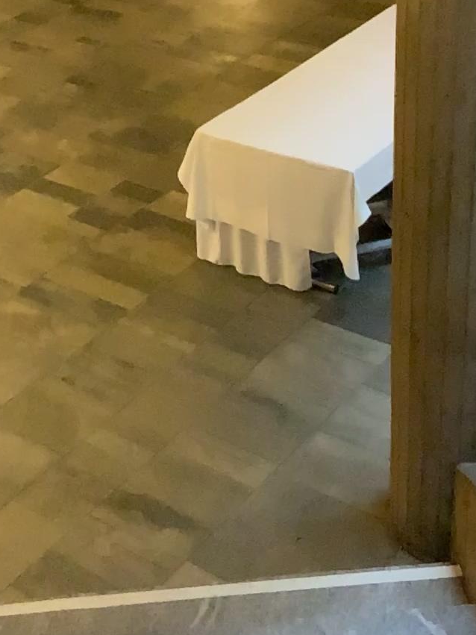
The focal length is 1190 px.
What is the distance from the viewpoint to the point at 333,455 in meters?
4.81

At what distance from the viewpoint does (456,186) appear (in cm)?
341

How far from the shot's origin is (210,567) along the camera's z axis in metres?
4.24

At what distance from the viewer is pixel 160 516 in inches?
178

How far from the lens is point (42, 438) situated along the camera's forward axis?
4.99 metres

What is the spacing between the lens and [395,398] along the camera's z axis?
4.03 m

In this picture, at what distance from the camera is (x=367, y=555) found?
166 inches
